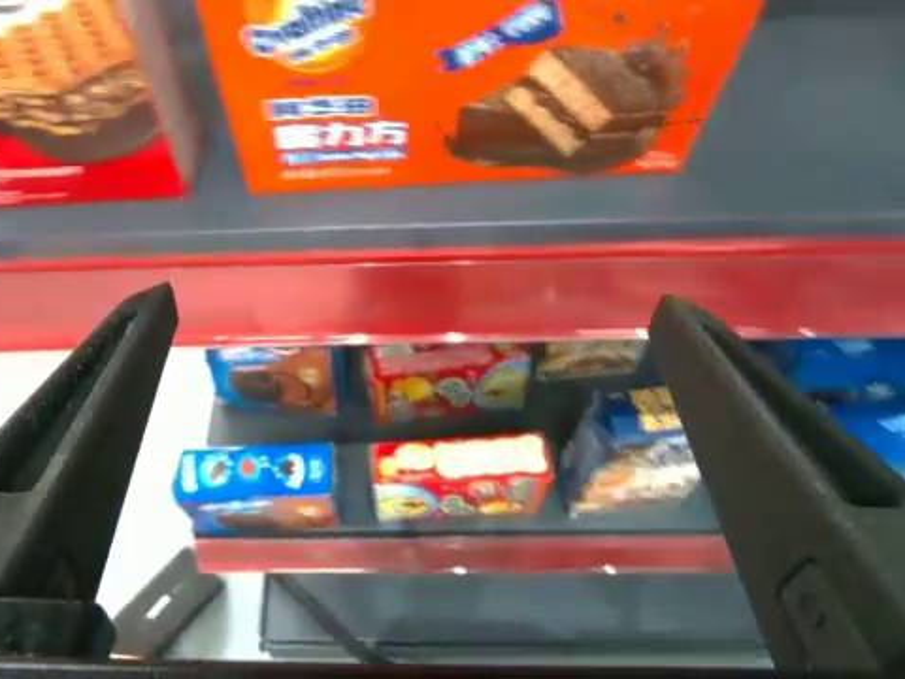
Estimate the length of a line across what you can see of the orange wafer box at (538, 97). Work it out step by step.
True span ≈ 17.2 cm
Endpoints: (221, 97), (715, 97)
Span in pixels = 715 - 221 = 494 px
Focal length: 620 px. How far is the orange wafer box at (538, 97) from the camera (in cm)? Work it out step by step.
Depth = focal length · true span / span in pixels = 620 · 17.2 / 494 = 21.6 cm
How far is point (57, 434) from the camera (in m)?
0.089
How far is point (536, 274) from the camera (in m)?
0.236
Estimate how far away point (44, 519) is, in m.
0.076
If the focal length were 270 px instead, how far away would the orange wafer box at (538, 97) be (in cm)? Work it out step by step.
Depth = focal length · true span / span in pixels = 270 · 17.2 / 494 = 9.4 cm
